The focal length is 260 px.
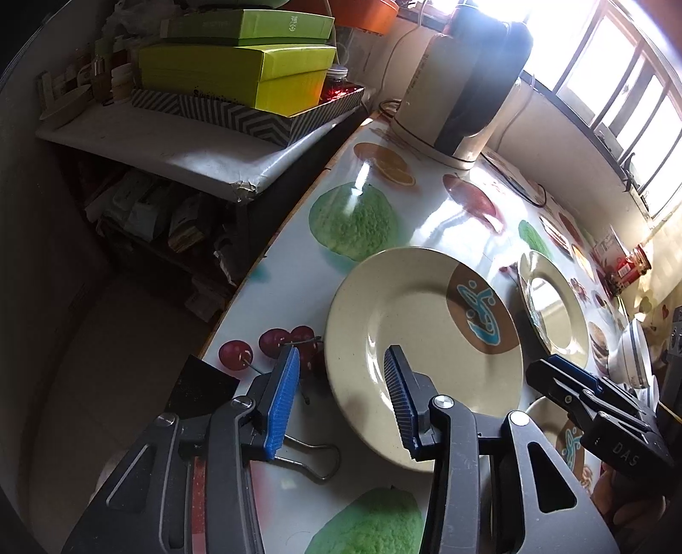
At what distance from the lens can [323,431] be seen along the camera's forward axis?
0.124 meters

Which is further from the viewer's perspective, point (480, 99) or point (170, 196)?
point (170, 196)

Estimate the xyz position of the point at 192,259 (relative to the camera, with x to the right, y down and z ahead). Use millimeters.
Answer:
(-282, -52, 448)

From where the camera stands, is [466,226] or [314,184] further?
[466,226]

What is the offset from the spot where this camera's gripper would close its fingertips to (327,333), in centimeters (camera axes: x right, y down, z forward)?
(-0.5, -1.0, 0.2)

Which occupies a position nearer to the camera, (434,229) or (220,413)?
(220,413)

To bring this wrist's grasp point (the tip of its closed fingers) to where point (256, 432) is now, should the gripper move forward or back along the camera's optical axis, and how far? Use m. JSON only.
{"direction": "back", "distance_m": 0.059}

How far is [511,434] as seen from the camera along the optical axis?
5.7cm

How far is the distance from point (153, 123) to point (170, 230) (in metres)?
0.234

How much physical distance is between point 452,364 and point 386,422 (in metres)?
0.062

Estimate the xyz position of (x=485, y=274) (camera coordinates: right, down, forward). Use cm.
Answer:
(13.6, -1.1, 21.7)

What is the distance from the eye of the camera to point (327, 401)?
5.24 inches

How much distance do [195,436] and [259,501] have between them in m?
0.068

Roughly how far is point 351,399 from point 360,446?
0.109 feet

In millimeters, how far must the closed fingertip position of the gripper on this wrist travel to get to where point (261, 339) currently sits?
45

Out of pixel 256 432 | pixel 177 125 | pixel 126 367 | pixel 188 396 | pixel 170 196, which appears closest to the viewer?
pixel 256 432

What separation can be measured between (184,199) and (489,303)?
1.800 ft

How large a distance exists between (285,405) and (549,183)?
741 millimetres

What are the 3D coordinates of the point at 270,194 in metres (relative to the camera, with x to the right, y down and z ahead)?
(-0.073, -0.097, 0.259)

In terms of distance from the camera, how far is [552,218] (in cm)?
38.0

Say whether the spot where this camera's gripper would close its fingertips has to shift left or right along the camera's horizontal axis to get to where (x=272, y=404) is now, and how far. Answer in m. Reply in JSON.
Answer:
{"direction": "left", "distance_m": 0.022}

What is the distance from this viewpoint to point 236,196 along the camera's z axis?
202 mm

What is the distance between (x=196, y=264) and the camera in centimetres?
45.1

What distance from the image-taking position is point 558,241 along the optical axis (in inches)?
12.95

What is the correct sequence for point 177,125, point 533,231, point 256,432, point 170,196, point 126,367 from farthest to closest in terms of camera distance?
point 126,367
point 170,196
point 533,231
point 177,125
point 256,432

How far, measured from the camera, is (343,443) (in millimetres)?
123

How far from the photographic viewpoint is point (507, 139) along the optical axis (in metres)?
0.453
